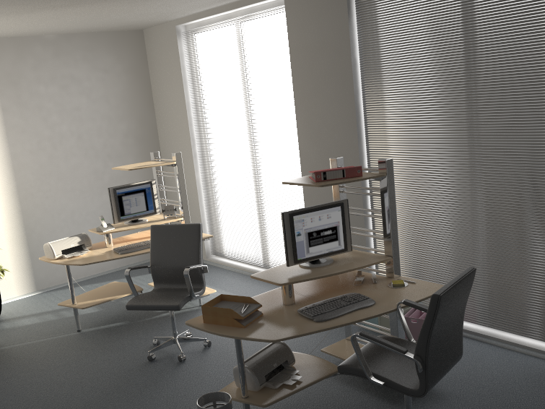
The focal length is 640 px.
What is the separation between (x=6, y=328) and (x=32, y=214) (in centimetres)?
154

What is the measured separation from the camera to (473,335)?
5117 mm

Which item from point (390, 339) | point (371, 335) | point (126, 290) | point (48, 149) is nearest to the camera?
point (371, 335)

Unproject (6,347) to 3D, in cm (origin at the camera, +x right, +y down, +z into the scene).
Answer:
(-253, 135, 595)

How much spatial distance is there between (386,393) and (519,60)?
2449mm

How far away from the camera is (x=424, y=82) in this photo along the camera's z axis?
510cm

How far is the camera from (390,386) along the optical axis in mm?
3486

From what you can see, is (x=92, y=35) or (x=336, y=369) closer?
(x=336, y=369)

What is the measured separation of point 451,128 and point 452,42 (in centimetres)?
63

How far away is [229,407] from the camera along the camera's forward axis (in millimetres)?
3728

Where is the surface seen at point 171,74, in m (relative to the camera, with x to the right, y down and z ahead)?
(-1.25, -1.61, 7.89)

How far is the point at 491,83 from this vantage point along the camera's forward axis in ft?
15.3

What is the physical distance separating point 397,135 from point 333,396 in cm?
224

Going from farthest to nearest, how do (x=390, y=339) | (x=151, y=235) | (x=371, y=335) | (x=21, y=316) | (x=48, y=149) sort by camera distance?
(x=48, y=149) > (x=21, y=316) > (x=151, y=235) > (x=390, y=339) > (x=371, y=335)

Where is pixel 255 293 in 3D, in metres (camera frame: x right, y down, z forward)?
(-0.18, 0.94, 6.74)

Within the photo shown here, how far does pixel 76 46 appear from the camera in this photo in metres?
7.67

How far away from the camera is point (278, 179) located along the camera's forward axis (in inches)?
267

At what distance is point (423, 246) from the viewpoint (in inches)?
214

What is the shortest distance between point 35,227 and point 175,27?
2.91 meters

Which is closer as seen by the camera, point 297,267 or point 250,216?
point 297,267

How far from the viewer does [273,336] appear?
3.69 metres

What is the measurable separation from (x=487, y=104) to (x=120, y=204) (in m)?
3.62
